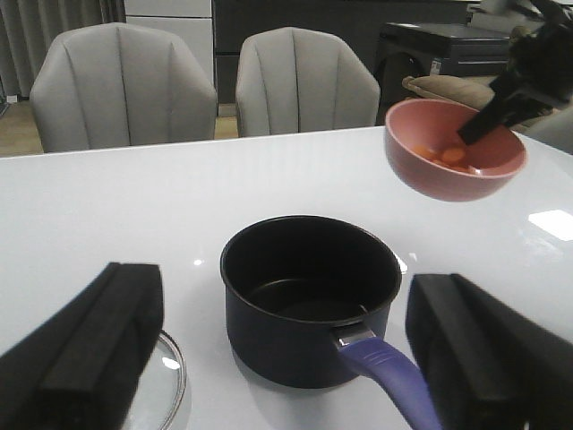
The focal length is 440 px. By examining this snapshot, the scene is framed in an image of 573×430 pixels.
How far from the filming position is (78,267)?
1.721 ft

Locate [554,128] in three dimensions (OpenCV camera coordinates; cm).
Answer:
(60.7, -15.1, 100.6)

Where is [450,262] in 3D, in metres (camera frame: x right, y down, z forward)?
(0.209, 0.086, 0.564)

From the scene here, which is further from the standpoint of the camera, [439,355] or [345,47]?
[345,47]

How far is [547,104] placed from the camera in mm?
393

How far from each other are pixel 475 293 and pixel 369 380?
0.34 meters

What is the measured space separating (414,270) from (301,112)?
3.099 feet

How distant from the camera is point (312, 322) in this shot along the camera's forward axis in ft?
1.13

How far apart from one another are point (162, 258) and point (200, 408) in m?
0.22

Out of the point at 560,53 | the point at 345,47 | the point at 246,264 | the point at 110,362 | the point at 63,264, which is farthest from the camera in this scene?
the point at 345,47

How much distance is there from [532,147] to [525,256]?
478mm

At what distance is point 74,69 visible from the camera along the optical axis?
1154mm

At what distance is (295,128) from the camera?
1.42 metres

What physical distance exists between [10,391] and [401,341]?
0.42 meters

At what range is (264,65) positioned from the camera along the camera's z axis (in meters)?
1.32

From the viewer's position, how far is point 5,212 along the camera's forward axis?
62.1cm

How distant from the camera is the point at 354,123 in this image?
1.40 metres

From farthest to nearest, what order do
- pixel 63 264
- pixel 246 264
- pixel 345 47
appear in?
pixel 345 47 > pixel 63 264 > pixel 246 264

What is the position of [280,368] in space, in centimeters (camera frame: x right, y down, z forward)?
(-0.6, 14.8, 37.8)

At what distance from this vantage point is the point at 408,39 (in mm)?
2078

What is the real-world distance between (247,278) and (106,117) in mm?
924

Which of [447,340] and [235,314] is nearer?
[447,340]

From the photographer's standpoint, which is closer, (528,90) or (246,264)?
(528,90)
